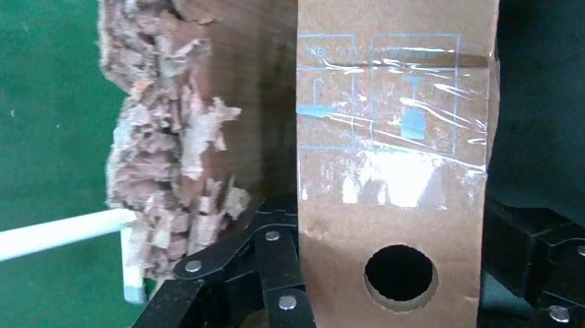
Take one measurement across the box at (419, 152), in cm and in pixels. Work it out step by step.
Physical size ≈ 5.4 cm
Edges: (296, 150), (489, 154)
Size in the image = √((489 - 296)² + (154 - 150)²) = 193 px
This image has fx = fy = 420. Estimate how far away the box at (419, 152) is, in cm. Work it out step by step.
Distance from the camera = focal length · physical size / size in the image = 420 · 5.4 / 193 = 11.8 cm
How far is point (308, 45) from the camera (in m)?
0.119
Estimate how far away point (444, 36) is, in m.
0.111
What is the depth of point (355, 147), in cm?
11.9
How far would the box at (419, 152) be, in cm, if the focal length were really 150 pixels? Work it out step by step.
Distance from the camera = focal length · physical size / size in the image = 150 · 5.4 / 193 = 4.2 cm
